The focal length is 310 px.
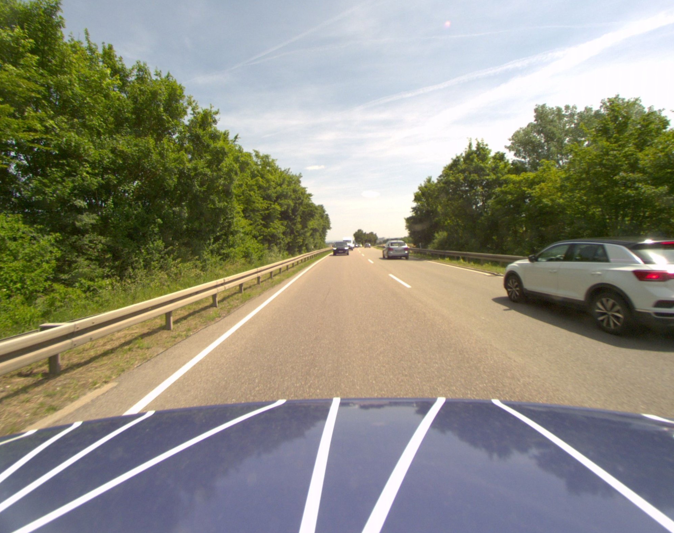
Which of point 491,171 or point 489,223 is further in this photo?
point 491,171

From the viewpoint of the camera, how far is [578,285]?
18.0ft

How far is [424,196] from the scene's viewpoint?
3981 centimetres

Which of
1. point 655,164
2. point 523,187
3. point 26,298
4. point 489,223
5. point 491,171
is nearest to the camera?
point 26,298

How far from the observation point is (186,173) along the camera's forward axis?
10570 mm

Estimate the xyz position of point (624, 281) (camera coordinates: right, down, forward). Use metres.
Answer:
(4.32, 0.21, 4.68)

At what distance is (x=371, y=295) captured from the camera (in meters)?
9.70

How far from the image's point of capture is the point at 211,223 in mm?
14465

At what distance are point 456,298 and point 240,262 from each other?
1228 cm

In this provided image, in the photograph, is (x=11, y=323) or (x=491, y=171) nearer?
(x=11, y=323)

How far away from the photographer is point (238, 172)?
12.7 meters

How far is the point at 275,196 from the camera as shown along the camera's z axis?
2198cm

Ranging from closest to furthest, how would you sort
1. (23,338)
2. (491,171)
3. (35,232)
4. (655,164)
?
1. (23,338)
2. (35,232)
3. (655,164)
4. (491,171)

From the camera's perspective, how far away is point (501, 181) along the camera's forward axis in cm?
2268

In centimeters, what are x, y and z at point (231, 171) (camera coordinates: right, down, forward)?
(-399, -360, 1146)

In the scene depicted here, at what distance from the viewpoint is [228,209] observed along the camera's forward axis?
15027mm

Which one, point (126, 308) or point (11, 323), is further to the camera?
point (126, 308)

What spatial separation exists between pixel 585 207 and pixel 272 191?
18.9 m

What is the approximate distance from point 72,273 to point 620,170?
20.6 m

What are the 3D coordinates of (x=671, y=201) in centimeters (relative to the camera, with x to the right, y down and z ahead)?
(1174, -228, 1071)

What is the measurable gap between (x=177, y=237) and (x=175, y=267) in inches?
54.0

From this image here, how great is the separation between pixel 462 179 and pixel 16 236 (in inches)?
961

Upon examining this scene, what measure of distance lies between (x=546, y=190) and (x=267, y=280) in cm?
1501
